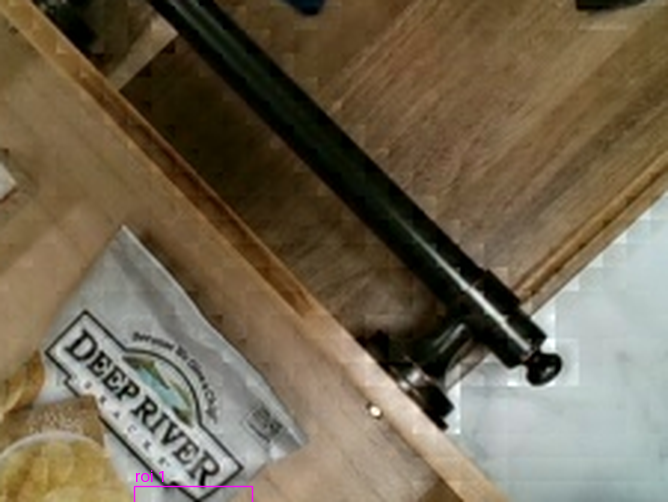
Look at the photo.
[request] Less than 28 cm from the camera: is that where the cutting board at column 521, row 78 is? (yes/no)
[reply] No
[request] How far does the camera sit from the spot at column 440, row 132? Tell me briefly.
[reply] Its depth is about 45.2 cm.
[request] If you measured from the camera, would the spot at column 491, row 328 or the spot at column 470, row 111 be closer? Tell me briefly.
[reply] Closer: the spot at column 491, row 328
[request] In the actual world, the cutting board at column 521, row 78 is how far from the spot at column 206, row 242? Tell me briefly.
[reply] Looks like 17.2 cm.
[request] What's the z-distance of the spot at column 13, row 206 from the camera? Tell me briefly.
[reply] Maybe 44.1 cm.
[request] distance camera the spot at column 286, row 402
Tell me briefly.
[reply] That's 43.3 cm.
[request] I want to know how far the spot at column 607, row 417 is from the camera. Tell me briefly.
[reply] I'd say 45.4 cm.
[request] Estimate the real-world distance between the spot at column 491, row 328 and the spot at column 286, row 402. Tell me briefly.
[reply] Straight line: 11.1 cm.
